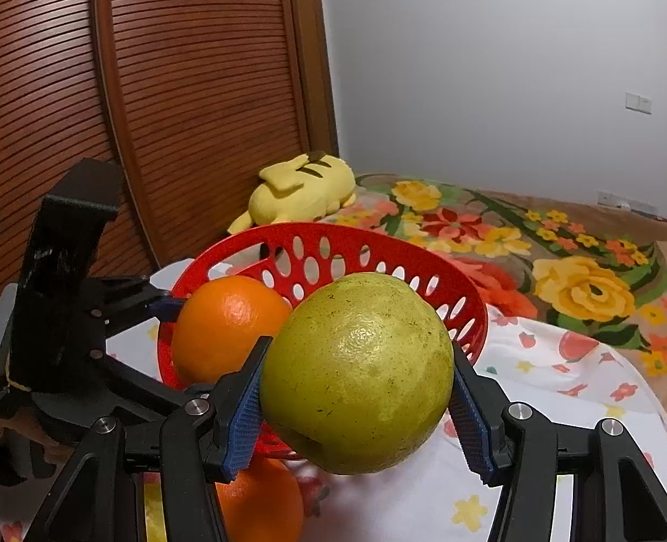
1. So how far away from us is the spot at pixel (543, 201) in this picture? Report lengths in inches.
42.4 in
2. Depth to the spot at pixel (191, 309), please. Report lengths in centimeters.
18.2 cm
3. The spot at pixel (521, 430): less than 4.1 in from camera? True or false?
true
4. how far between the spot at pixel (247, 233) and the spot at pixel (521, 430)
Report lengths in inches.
11.8 in
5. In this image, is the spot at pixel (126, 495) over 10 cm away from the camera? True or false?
false
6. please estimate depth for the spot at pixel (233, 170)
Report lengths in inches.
39.9 in
